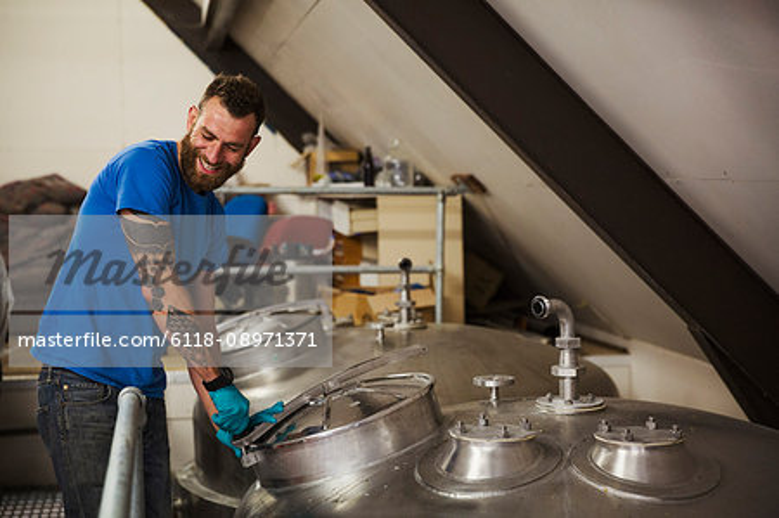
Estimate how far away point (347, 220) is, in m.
4.42
